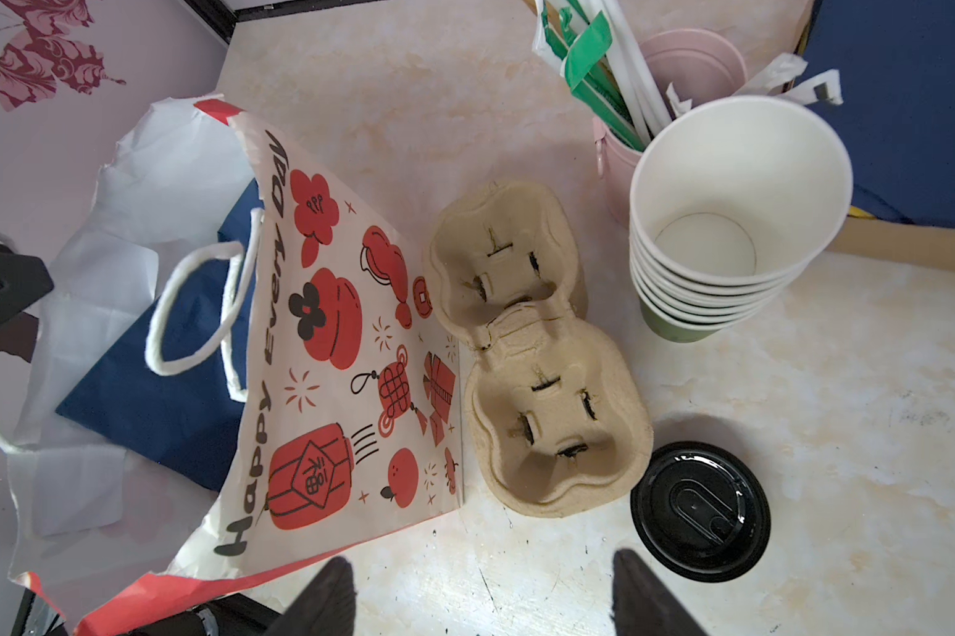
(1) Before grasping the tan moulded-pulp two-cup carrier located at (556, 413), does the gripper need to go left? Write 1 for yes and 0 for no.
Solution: 0
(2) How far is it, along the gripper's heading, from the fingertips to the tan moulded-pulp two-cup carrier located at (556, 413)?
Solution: 0.180 meters
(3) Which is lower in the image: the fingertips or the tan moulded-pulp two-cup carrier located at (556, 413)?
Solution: the fingertips
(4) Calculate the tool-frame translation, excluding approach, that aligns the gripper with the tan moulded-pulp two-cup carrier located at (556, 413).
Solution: right 0.050 meters and down 0.086 meters
